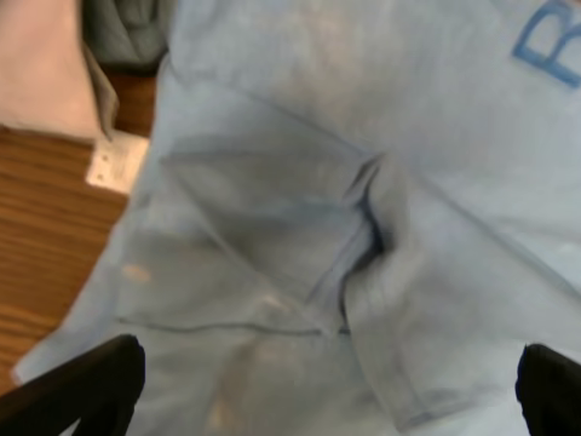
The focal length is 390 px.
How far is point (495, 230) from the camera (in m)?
0.18
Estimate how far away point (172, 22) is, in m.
0.17
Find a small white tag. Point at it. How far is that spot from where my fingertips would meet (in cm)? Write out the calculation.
Where the fingertips would meet: at (330, 358), depth ≈ 9.5 cm
Small white tag: at (119, 151), depth ≈ 17.8 cm
Forward = object depth - fingertip depth = 17.8 - 9.5 = 8.3 cm
Right of the fingertips ≈ -9.7 cm
Down from the fingertips ≈ -6.4 cm
Straight-line distance = sqrt(forward^2 + right^2 + down^2) = sqrt(8.3^2 + (-9.7)^2 + (-6.4)^2) = 14.3 cm
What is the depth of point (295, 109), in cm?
17.5
